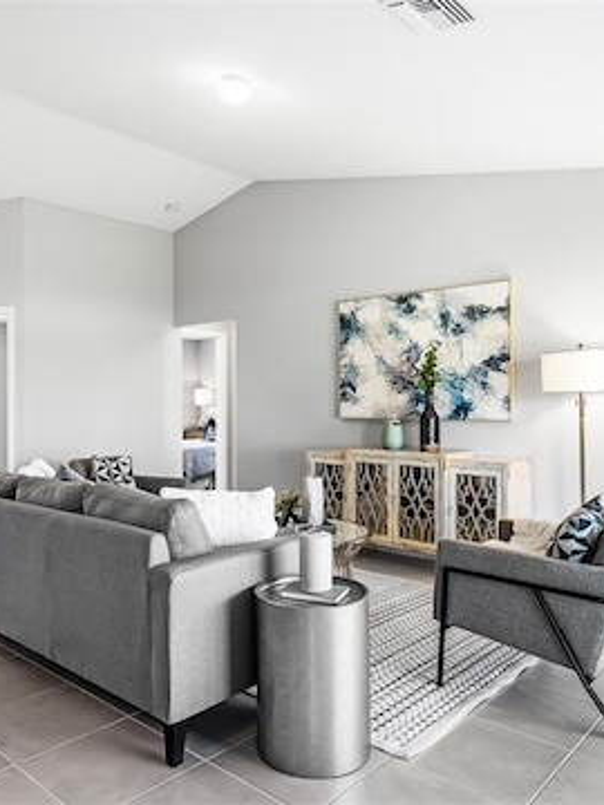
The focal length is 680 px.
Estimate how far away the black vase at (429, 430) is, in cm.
487.5
